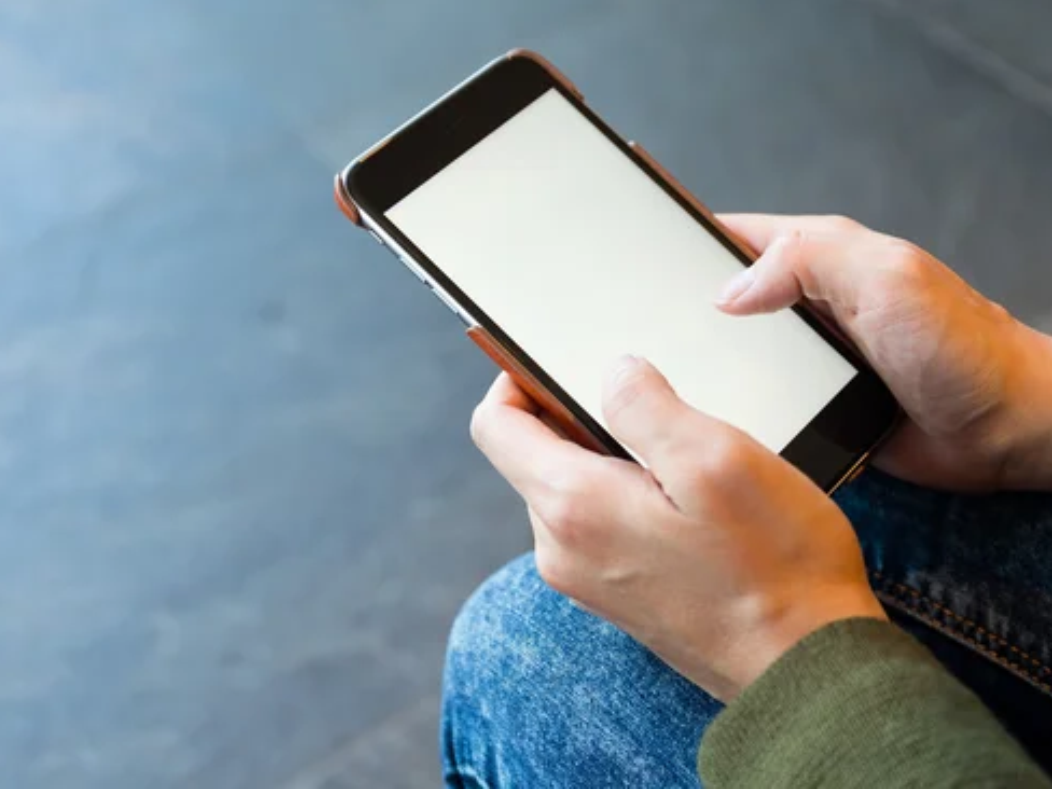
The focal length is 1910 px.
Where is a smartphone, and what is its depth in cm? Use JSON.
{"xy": [598, 270], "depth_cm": 50.4}
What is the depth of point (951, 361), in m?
0.466
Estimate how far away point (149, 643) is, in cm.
65.2
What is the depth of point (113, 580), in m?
0.665
